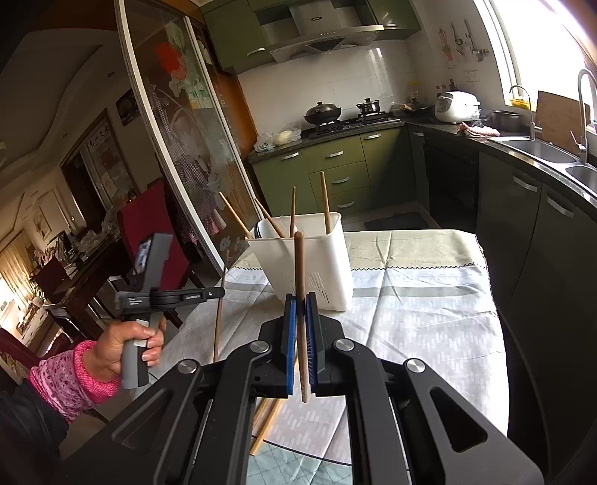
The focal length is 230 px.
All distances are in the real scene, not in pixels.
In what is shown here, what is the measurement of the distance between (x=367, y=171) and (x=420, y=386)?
183.4 cm

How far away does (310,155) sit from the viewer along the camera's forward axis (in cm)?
165.2

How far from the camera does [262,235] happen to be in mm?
379

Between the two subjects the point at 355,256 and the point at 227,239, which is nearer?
the point at 355,256

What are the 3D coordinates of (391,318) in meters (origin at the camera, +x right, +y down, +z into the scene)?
(0.148, 0.112, 0.327)

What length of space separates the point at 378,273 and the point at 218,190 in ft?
3.452

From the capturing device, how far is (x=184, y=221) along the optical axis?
1.337 meters

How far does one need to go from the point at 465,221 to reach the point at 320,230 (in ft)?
3.753

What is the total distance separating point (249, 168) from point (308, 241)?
5.343 ft

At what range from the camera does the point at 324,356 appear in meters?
0.077

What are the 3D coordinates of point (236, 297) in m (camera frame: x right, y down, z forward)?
(-0.134, 0.113, 0.494)

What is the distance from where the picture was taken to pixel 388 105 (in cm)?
179.6

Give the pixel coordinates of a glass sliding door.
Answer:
[179,142]

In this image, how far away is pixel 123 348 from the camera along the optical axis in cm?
20.8

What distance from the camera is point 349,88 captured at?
1.754 m

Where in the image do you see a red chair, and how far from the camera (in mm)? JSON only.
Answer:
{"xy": [149, 224], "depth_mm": 990}

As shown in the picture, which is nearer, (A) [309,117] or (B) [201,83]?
(B) [201,83]

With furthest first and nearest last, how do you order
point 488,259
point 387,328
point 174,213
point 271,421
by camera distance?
point 174,213 > point 488,259 > point 387,328 > point 271,421

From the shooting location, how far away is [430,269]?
0.378m
